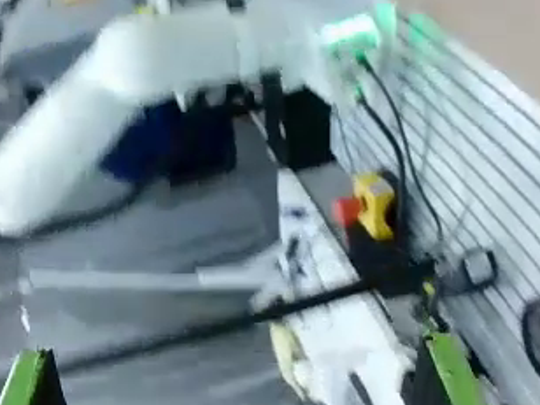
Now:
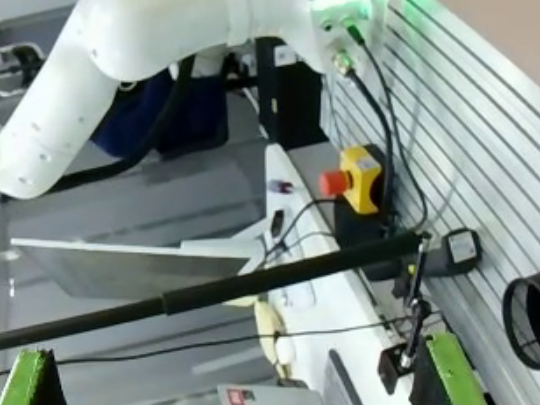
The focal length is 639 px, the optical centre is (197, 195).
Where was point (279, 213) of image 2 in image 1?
[294, 239]
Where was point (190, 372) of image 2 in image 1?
[208, 397]
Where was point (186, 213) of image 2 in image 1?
[198, 239]
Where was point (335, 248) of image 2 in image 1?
[351, 270]
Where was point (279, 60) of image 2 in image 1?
[286, 87]
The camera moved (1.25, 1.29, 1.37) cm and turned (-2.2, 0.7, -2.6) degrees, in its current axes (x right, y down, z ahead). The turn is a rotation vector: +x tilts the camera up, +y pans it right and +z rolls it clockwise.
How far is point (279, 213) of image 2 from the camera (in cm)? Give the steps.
Match in image 1: (294, 239)
Lens distortion: small
With the camera's turn undone = (294, 239) rotated by (2.2, -0.7, 2.6) degrees = (284, 219)
Parallax in y = 219 − 213 = 6 px, too small to triangulate
Depth ≈ 113.5 cm
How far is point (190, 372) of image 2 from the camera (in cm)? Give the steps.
Match in image 1: (208, 397)
Lens distortion: too large to triangulate
Depth ≈ 304.3 cm
